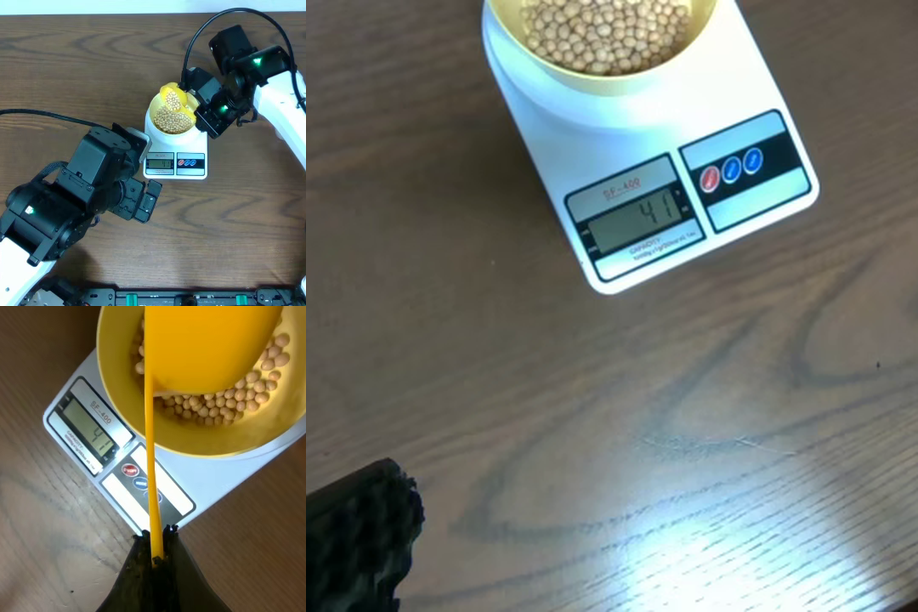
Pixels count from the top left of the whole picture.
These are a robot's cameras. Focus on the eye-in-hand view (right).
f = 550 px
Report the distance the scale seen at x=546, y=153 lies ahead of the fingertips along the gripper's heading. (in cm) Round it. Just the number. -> 25
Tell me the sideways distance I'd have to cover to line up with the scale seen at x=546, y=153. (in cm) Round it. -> left by 8
